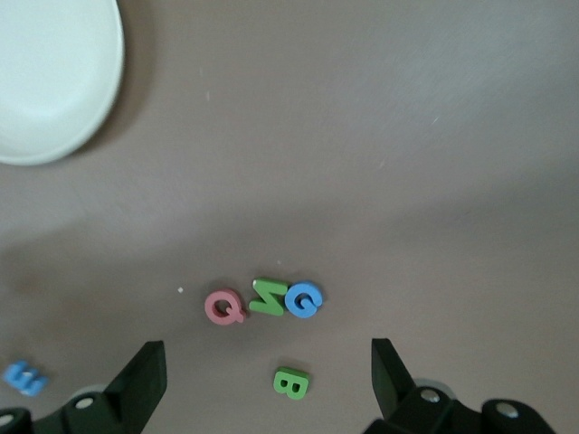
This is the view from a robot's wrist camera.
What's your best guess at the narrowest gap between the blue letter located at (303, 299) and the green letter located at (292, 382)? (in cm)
5.6 centimetres
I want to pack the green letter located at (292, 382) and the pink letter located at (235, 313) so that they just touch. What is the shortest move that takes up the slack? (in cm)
5.6 centimetres
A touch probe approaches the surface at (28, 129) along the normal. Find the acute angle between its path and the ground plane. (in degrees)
69°
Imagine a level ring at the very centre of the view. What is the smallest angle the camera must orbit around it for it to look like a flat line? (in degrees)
78°
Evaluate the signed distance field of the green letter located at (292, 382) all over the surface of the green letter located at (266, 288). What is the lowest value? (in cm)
5.4 centimetres
